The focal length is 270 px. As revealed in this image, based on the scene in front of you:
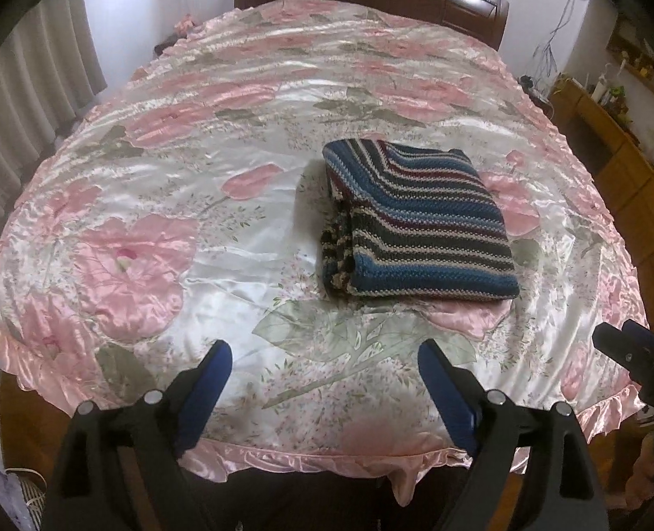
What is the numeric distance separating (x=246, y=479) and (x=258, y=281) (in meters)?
0.244

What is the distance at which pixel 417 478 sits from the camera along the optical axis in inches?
9.14

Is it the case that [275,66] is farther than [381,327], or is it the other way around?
[275,66]

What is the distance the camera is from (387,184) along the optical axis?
13.08 inches

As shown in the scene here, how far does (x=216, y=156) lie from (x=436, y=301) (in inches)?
16.00

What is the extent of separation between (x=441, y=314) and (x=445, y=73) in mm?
953

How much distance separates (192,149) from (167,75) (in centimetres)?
52.1

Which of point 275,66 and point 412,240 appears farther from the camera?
point 275,66

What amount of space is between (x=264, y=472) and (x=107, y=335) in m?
0.248

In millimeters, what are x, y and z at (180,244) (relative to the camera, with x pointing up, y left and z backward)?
(27, 185, -303)

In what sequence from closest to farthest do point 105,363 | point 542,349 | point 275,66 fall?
1. point 105,363
2. point 542,349
3. point 275,66

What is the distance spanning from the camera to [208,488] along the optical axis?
0.220 metres

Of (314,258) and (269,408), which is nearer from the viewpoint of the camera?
(269,408)

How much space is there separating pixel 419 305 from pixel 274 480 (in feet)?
0.899

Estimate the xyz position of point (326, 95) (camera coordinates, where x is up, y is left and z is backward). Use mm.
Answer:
(409, 1, -550)

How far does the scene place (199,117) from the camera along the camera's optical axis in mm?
462

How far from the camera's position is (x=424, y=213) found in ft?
1.049

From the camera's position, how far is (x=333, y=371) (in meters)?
0.261

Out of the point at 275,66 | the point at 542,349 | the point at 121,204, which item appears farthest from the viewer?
the point at 275,66

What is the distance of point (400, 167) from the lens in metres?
0.362

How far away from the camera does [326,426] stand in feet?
0.786

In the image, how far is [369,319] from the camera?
29.3 centimetres

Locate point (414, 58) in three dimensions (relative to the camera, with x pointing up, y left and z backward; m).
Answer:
(0.825, -0.347, -0.780)
